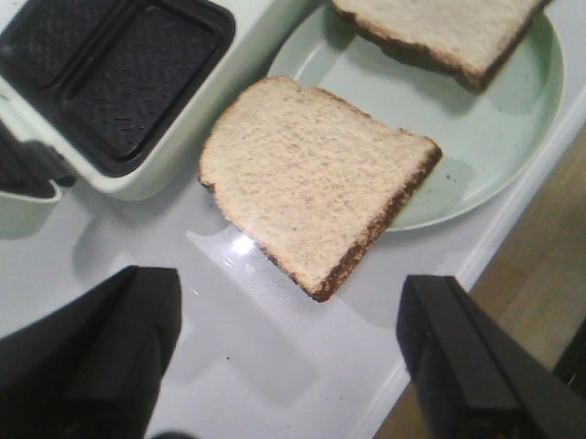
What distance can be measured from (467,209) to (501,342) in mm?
171

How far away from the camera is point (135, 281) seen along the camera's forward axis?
0.102m

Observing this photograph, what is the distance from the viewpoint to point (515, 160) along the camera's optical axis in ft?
0.818

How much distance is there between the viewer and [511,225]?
0.250 m

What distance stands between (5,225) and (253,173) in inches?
5.49

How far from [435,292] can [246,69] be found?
24.8 cm

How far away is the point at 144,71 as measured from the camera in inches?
12.90

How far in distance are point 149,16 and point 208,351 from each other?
0.251 metres

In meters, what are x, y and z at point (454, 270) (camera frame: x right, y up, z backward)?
(0.090, -0.040, -0.253)

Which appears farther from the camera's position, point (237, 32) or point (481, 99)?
point (237, 32)

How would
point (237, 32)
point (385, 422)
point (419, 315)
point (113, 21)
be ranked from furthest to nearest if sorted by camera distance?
1. point (113, 21)
2. point (237, 32)
3. point (385, 422)
4. point (419, 315)

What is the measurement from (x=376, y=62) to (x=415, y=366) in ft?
0.830

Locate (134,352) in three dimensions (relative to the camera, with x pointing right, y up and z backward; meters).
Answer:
(-0.028, -0.027, -0.079)

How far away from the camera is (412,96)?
29.4 centimetres

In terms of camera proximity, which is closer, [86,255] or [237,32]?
[237,32]

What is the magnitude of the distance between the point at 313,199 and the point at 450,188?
80 mm

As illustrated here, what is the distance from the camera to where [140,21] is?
1.141 ft

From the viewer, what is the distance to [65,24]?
385 millimetres

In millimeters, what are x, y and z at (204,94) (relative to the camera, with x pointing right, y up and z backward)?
(-59, 69, -296)

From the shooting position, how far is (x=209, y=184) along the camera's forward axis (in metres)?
0.291

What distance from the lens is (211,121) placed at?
31.4 cm

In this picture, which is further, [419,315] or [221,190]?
[221,190]

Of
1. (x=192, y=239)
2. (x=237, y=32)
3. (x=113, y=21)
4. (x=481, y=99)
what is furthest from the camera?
(x=113, y=21)
